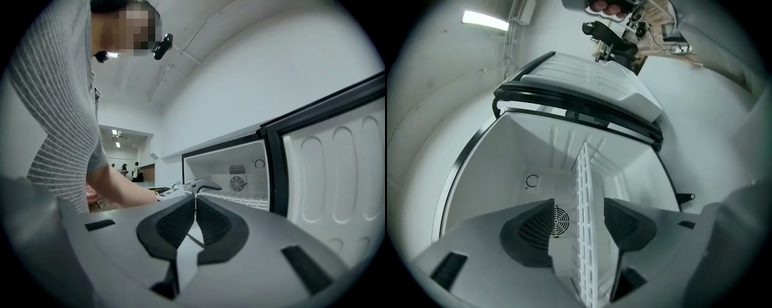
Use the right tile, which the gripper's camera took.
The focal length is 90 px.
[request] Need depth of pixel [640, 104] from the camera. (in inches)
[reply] 7.2
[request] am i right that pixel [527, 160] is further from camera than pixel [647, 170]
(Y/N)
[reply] Y
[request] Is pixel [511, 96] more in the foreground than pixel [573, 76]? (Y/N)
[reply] Y
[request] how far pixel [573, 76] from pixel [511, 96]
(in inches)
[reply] 6.7
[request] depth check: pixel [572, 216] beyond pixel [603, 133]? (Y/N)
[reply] Y
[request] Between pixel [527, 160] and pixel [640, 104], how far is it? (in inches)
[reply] 14.5
